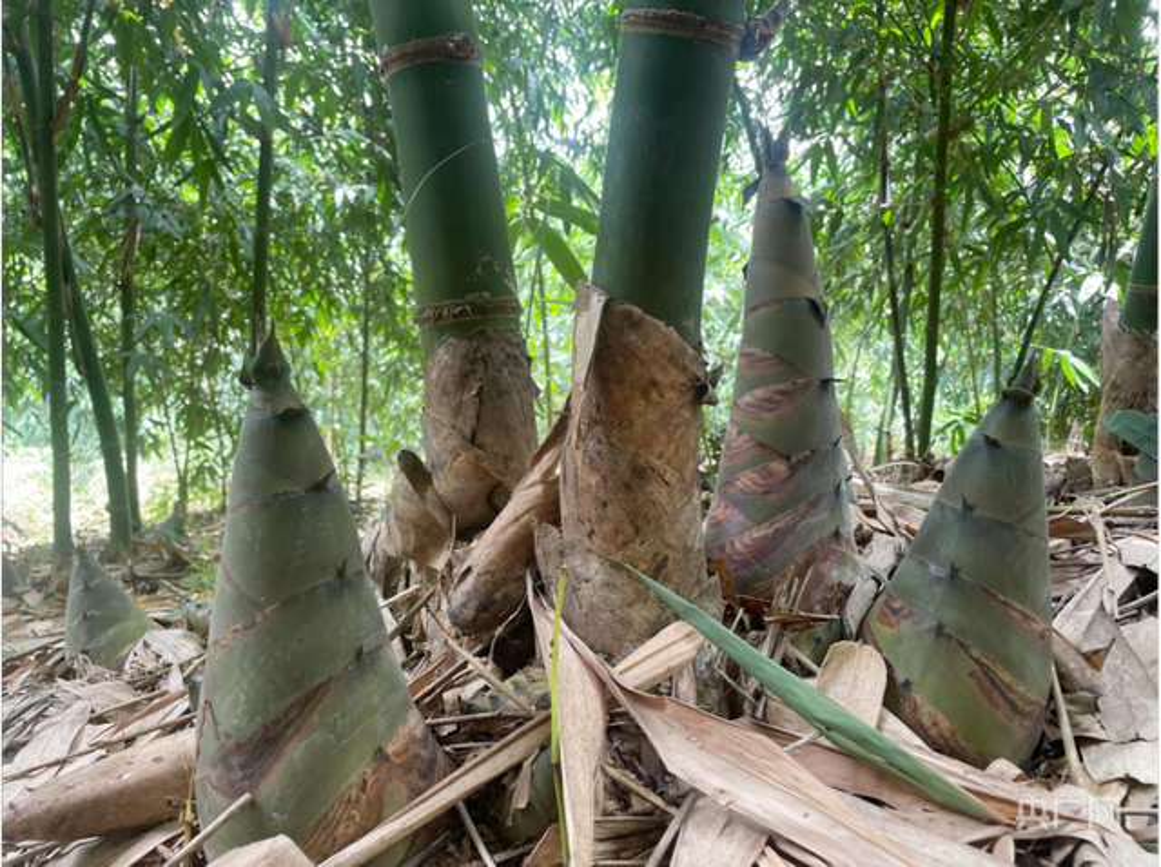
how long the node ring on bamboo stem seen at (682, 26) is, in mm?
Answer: 89 millimeters
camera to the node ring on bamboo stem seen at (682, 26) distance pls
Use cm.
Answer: 68.5 centimeters
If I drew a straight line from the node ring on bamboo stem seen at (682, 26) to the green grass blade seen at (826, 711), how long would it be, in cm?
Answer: 47.5 centimeters
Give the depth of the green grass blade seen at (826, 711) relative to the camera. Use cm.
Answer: 56.1 centimeters
